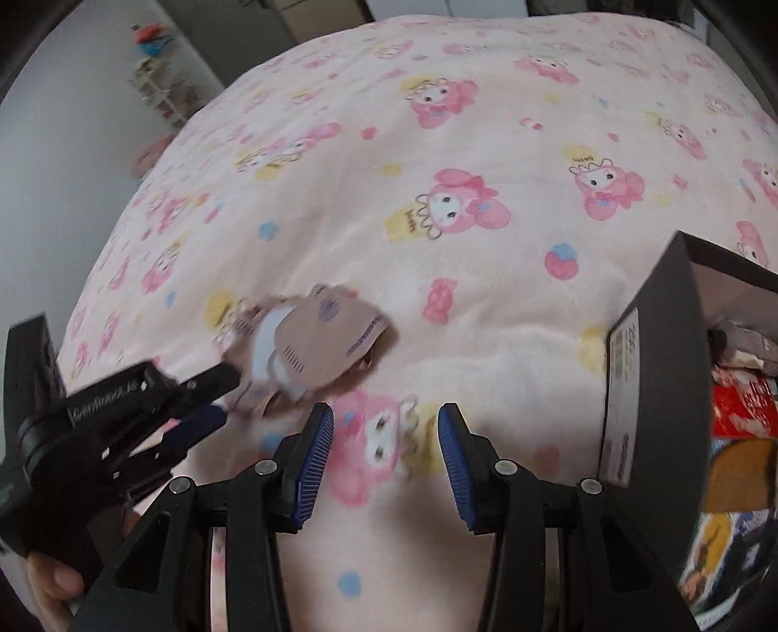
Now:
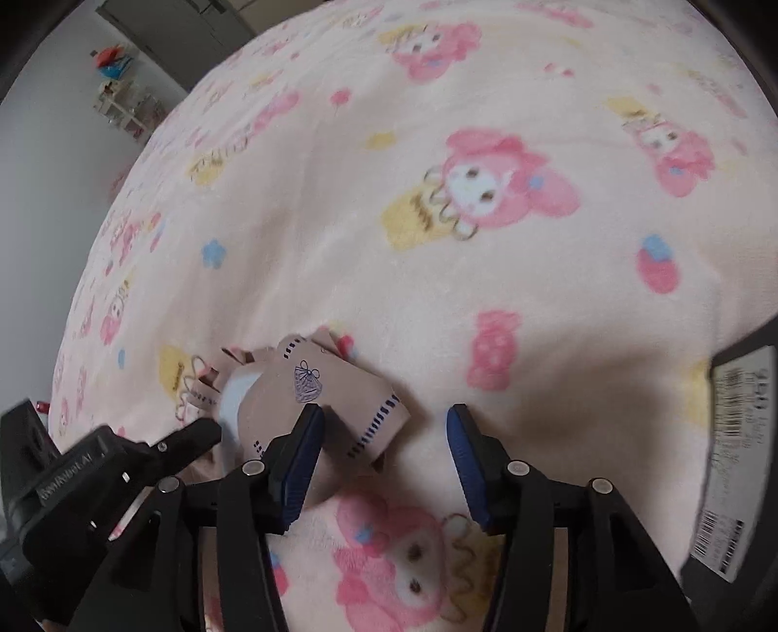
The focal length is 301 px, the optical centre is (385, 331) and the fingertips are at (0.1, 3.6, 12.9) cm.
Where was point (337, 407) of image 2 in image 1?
[345, 324]
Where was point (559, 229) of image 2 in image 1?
[491, 236]
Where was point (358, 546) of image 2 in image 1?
[344, 426]
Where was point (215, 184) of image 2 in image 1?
[273, 182]
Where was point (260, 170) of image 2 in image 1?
[308, 178]
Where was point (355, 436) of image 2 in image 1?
[352, 342]
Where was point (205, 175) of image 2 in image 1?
[263, 173]
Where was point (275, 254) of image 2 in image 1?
[312, 236]
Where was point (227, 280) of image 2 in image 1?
[275, 249]
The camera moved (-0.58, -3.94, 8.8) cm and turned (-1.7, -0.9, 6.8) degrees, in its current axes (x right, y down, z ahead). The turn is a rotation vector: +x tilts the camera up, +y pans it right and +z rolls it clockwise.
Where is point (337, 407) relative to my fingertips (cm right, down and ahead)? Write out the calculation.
Same point in image 1: (345, 324)
Lens distortion: small
Corrected for the turn = (345, 324) rotated by (1.7, 0.9, -6.8) degrees = (349, 320)
Shift in y = 320 - 407 = -87 px
Pixels from centre = 320 - 331 = -11 px
Depth = (focal length × move down - pixels from centre × move ahead) / shift = (301 × (-3.94) - (-11) × 8.8) / (-87) = (-1185.94 - (-96.8)) / (-87) = -1089.14 / (-87) = 12.5 cm
Right of the camera = (x - centre x) × depth / focal length = (337 - 385) × 12.5 / 301 = -2.0 cm
Down from the camera = (y - centre y) × depth / focal length = (407 - 331) × 12.5 / 301 = 3.2 cm
Offset = (right, down, depth) - fingertips = (-2.0, 3.2, 12.5) - (0.1, 3.6, 12.9) = (-2.1, -0.4, -0.4) cm
Would closing now pinch that exact spot? maybe
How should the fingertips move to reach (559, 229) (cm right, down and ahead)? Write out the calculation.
Same point in image 1: (491, 236)
Lens distortion: too large to triangulate
Depth by eye ≈ 11.5 cm
Right of the camera ≈ 8.0 cm
Down from the camera ≈ -4.7 cm
Offset = (right, down, depth) - fingertips = (8.0, -4.7, 11.5) - (0.1, 3.6, 12.9) = (7.9, -8.3, -1.4) cm
Would closing now pinch that exact spot? no
